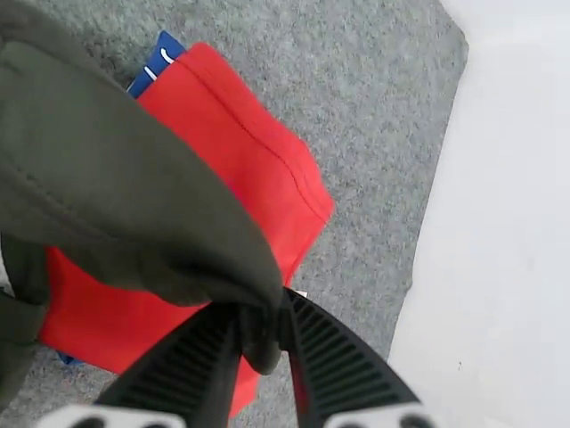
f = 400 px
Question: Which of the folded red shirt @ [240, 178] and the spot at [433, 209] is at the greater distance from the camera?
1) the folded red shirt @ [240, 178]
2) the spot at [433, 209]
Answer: 2

